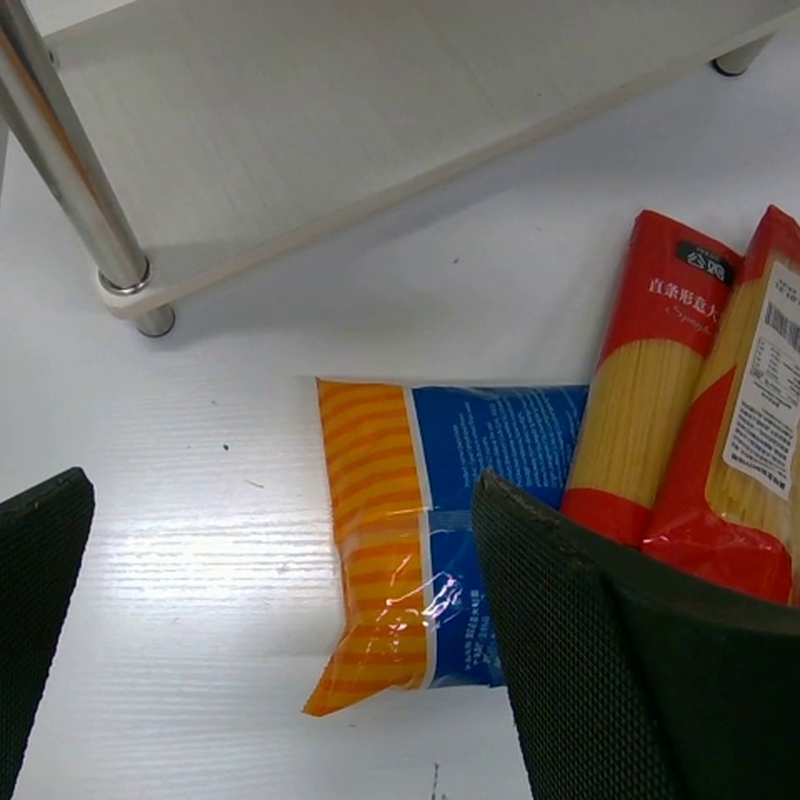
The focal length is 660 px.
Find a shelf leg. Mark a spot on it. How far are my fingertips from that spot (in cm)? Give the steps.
Where the fingertips would meet: at (276, 479), depth ≈ 14.9 cm
Shelf leg: at (0, 42), depth ≈ 20.3 cm
Ahead = object depth − fingertip depth = 20.3 − 14.9 = 5.4 cm
Right of the fingertips ≈ -8.9 cm
Down from the fingertips ≈ -13.1 cm
Straight-line distance = √(ahead² + right² + down²) = √(5.4² + (-8.9)² + (-13.1)²) = 16.7 cm
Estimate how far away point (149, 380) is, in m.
0.413
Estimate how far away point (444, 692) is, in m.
0.358
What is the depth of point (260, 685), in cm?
36.0
